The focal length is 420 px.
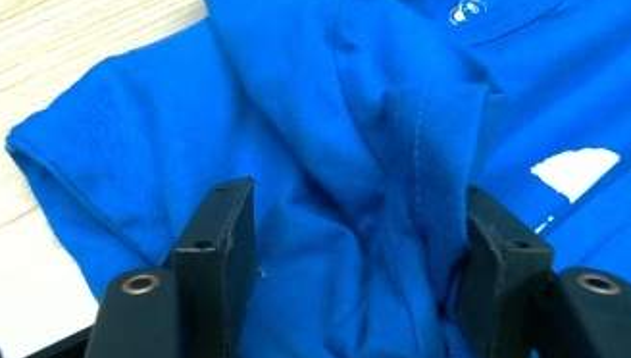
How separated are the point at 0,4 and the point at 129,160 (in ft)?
0.353

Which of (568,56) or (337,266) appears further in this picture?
(568,56)

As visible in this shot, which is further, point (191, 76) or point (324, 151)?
point (191, 76)

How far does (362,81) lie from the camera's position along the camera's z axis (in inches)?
4.15

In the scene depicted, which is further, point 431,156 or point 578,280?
point 431,156

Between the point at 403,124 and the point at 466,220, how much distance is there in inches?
1.02

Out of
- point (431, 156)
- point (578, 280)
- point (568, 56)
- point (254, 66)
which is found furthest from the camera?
point (568, 56)

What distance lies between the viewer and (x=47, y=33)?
0.479ft

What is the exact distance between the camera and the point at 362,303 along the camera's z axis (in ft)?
0.290

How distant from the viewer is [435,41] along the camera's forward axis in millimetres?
125

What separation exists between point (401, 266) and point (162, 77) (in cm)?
8.2

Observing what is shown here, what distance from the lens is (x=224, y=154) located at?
105mm

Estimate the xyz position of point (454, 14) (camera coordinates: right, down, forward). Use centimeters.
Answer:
(4.8, -5.7, 14.7)

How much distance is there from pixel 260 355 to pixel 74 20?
0.455ft

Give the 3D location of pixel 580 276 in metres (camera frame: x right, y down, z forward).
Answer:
(0.042, 0.016, 0.068)

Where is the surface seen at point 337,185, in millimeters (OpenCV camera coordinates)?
(5, 2, 97)

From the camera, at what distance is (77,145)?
0.326ft

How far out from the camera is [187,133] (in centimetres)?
10.6

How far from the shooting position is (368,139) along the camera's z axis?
101 millimetres

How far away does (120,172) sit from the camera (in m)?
0.098

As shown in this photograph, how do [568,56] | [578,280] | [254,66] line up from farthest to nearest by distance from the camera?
[568,56], [254,66], [578,280]

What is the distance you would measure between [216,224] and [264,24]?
70 millimetres
